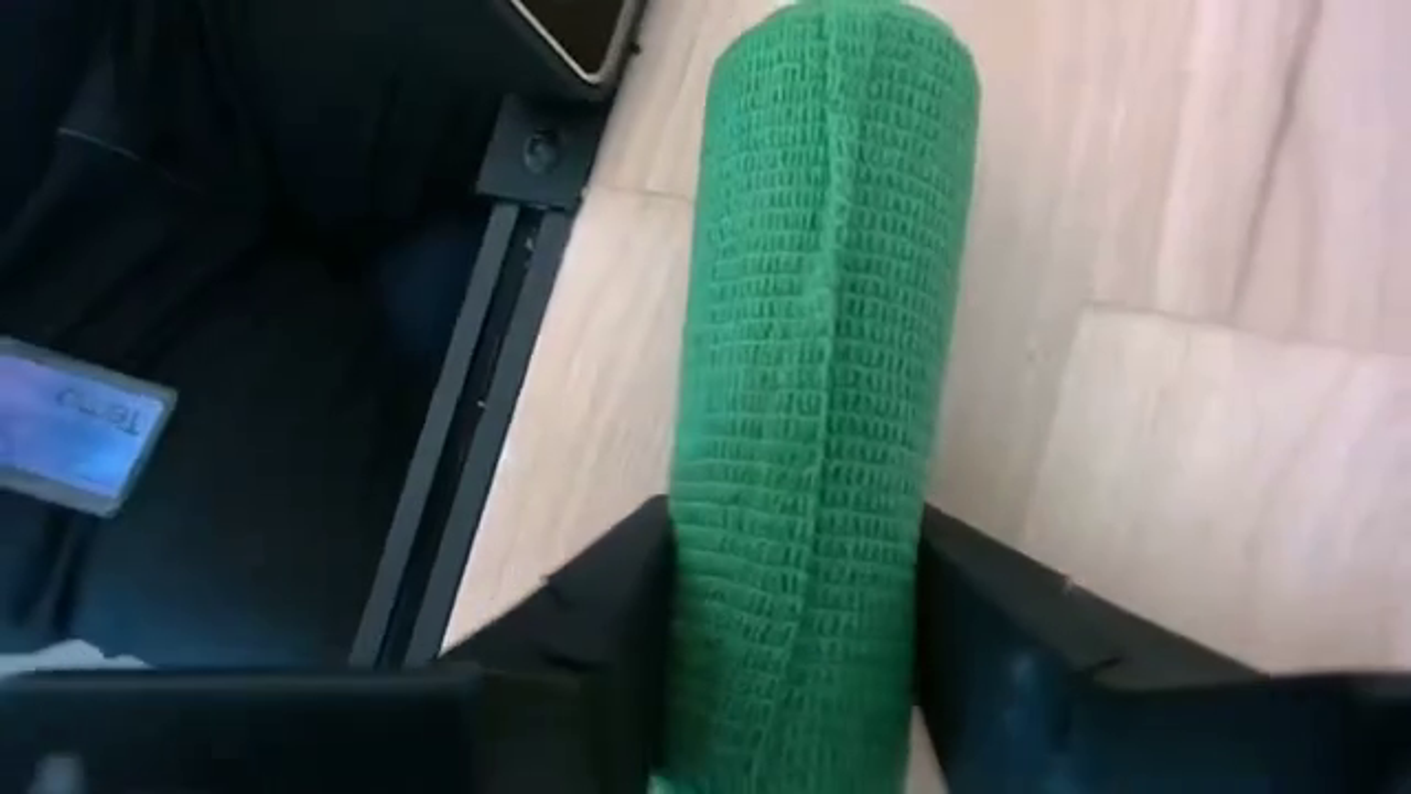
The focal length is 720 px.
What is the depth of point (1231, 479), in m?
0.093
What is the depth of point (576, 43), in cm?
11.7
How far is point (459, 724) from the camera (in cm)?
3.6
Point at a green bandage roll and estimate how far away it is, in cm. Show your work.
Location: (821, 353)
Edge pixels: (680, 386), (937, 411)
Size in the image = √((937 − 680)² + (411 − 386)²) = 258 px
Physical size ≈ 3.1 cm
Depth = focal length × physical size / size in the image = 720 × 3.1 / 258 = 8.7 cm
